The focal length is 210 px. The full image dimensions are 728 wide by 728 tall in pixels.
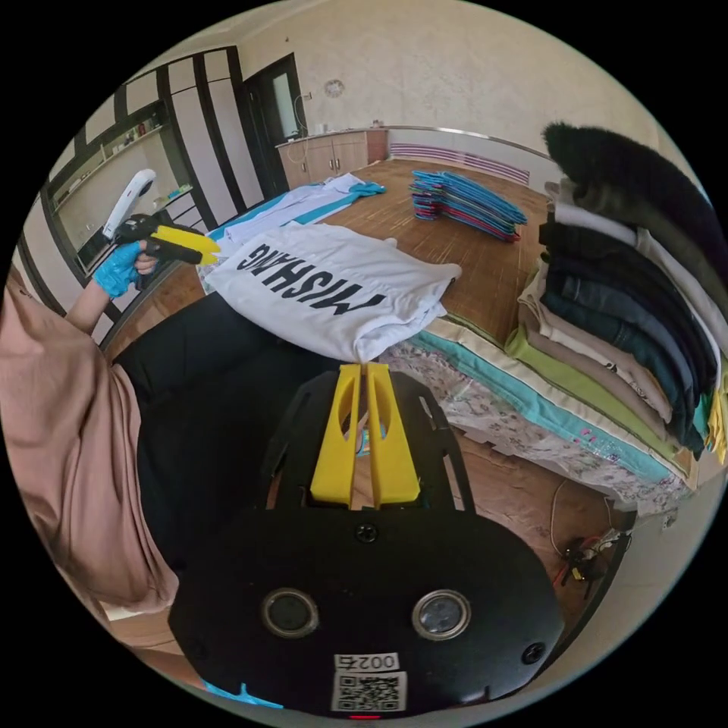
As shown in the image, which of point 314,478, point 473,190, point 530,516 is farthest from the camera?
point 530,516

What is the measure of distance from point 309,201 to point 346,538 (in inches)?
41.77

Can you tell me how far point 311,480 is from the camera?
6.2 centimetres

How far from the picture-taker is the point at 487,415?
1.345ft

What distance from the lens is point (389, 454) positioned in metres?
0.071

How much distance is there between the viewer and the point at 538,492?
1.954ft

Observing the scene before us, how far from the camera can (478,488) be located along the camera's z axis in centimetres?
65.0

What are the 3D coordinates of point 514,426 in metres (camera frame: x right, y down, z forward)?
(0.329, 0.131, 0.395)

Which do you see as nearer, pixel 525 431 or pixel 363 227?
pixel 525 431

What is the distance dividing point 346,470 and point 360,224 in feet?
2.200

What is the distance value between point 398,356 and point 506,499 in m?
0.719

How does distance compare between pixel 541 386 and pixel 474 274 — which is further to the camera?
pixel 474 274

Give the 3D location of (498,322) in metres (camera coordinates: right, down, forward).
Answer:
(0.241, -0.081, 0.339)

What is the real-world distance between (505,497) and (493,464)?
0.143 m

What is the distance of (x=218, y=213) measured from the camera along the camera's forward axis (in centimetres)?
197.8

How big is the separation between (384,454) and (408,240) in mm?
559

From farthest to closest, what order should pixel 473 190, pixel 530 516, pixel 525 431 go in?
pixel 530 516 → pixel 473 190 → pixel 525 431

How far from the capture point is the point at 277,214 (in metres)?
0.674

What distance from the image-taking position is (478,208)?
45.0cm

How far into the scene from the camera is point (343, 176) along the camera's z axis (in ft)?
2.560

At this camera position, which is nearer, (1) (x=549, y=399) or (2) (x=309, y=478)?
(2) (x=309, y=478)

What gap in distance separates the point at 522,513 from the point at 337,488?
959 mm

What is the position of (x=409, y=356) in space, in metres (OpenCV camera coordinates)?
(0.088, -0.023, 0.424)
